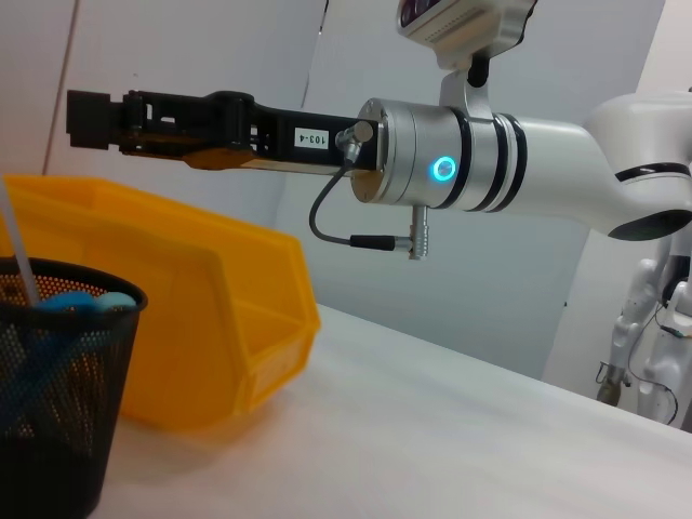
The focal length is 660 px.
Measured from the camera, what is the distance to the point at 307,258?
2.875ft

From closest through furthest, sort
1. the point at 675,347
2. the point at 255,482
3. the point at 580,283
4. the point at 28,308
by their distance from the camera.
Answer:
the point at 28,308, the point at 255,482, the point at 675,347, the point at 580,283

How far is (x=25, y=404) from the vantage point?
27.3cm

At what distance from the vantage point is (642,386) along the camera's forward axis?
159.8 centimetres

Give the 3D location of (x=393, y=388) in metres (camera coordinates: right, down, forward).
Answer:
(0.049, 0.114, 0.593)

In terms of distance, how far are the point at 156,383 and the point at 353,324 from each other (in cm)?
39.3

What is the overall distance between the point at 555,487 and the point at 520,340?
0.371 metres

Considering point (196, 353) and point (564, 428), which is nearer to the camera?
point (196, 353)

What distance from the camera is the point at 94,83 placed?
513 millimetres

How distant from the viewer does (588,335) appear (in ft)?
7.428

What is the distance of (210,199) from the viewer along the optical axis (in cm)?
72.2

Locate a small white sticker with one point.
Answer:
[310,137]

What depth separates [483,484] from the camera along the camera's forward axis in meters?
0.452

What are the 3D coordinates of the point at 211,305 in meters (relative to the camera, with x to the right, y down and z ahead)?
(-0.073, 0.025, 0.377)

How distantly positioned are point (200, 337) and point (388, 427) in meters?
0.188

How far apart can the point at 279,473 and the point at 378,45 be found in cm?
57.9

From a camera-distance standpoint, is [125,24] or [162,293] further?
[125,24]

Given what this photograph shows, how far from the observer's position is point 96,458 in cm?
30.1
